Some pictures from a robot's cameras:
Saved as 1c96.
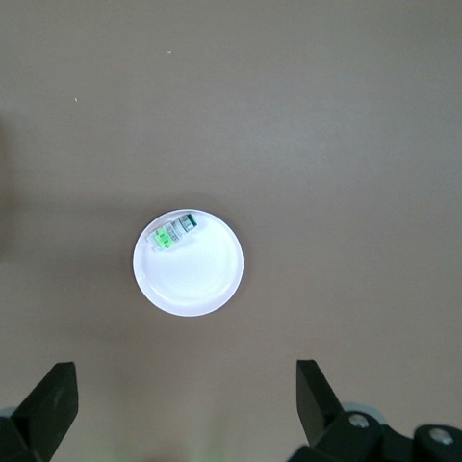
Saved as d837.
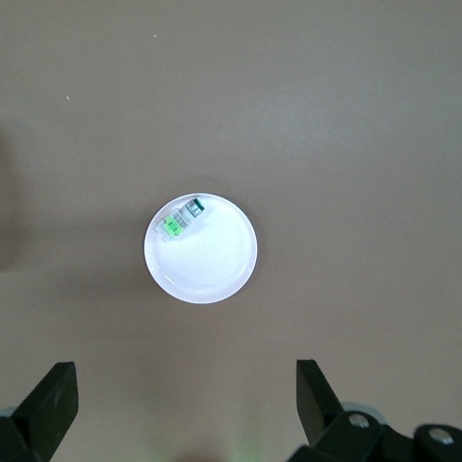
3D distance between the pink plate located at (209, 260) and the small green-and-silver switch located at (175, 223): 8.8 cm
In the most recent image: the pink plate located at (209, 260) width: 18.6 cm
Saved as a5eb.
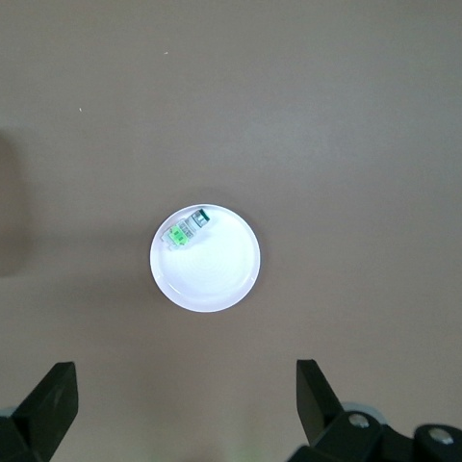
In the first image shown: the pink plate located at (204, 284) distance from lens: 64.3 cm
